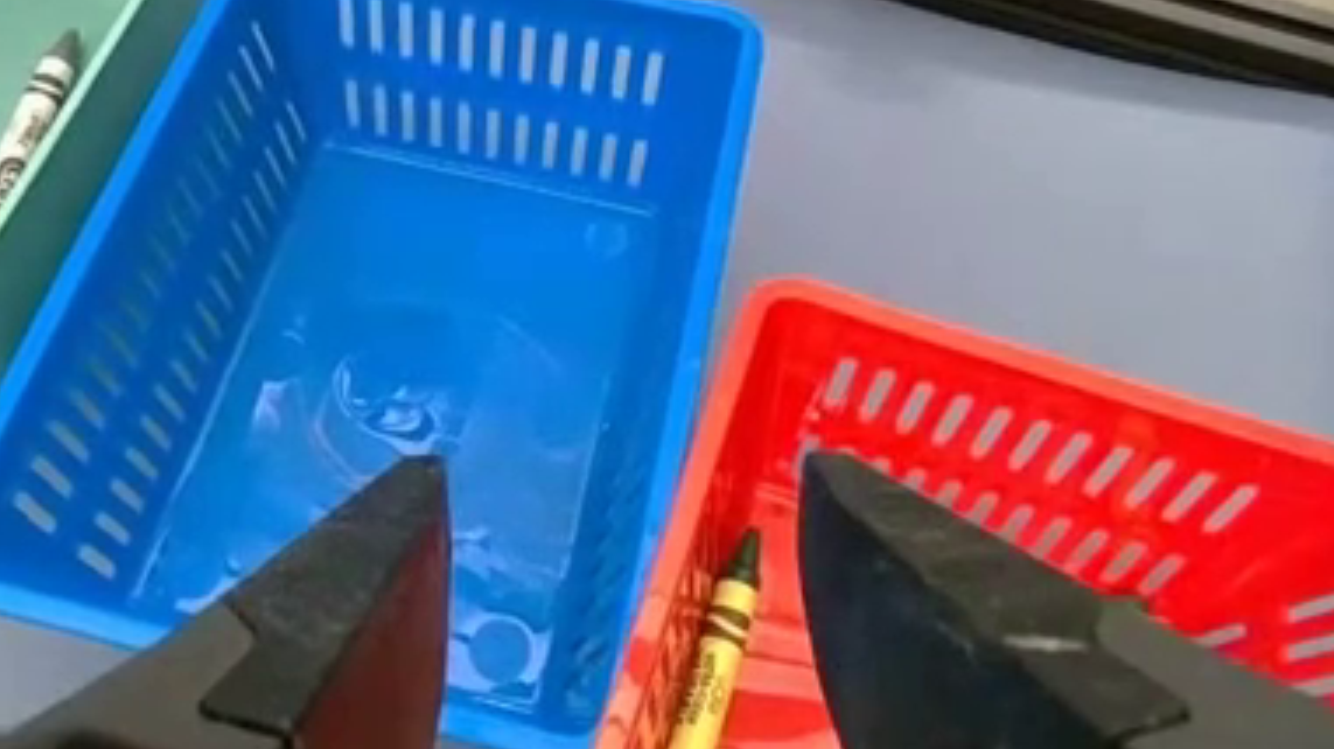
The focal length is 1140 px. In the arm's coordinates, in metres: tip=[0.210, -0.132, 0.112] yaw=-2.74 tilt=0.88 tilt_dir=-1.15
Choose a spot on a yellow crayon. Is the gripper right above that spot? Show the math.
Yellow crayon: pixel (698, 729)
Where the gripper would land: (613, 672)
Offset right in the image ≈ 0.017 m
Offset up in the image ≈ 0.000 m
Image right, in the arm's axes = (cos(yaw), sin(yaw)) = (cos(-2.74), sin(-2.74)) = (-0.920, -0.391)
Image up, in the arm's axes = (-sin(yaw), cos(yaw)) = (0.391, -0.920)
Move = offset right × image right + offset up × image up = 0.017 × (-0.920, -0.391) + 0.000 × (0.391, -0.920) = (-0.016, -0.007) m
Target = tip + move = (0.210, -0.132) + (-0.016, -0.007) = (0.194, -0.139) m
Length of the move = √((-0.016)² + (-0.007)²) = 0.017 m
Lined up (within 0.02 m)? 0.017 < 0.02, so yes
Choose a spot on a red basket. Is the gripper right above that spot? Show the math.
Red basket: pixel (1216, 470)
Where the gripper would land: (613, 672)
Offset right in the image ≈ 0.105 m
Offset up in the image ≈ 0.036 m
Image right, in the arm's axes = (cos(yaw), sin(yaw)) = (cos(-2.74), sin(-2.74)) = (-0.920, -0.391)
Image up, in the arm's axes = (-sin(yaw), cos(yaw)) = (0.391, -0.920)
Move = offset right × image right + offset up × image up = 0.105 × (-0.920, -0.391) + 0.036 × (0.391, -0.920) = (-0.083, -0.074) m
Target = tip + move = (0.210, -0.132) + (-0.083, -0.074) = (0.127, -0.206) m
Length of the move = √((-0.083)² + (-0.074)²) = 0.111 m
Lined up (within 0.02 m)? 0.111 ≥ 0.02, so no
